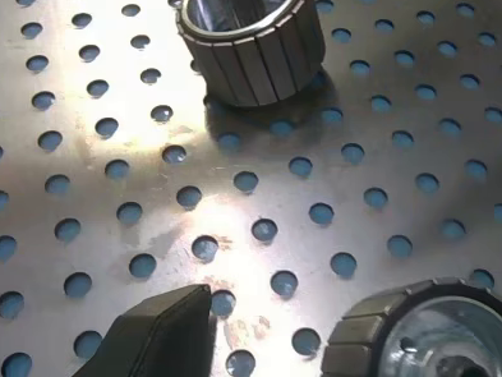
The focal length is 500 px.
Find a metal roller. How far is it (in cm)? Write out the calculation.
Location: (249, 46)
Opposite edges: (188, 46), (317, 17)
Apparent size = sqrt((317 - 188)^2 + (46 - 17)^2) = 132 px
Physical size ≈ 3.4 cm
Distance = focal length * physical size / apparent size = 500 * 3.4 / 132 = 12.9 cm
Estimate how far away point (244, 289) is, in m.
0.116
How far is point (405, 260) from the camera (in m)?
0.121
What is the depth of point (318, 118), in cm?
14.0
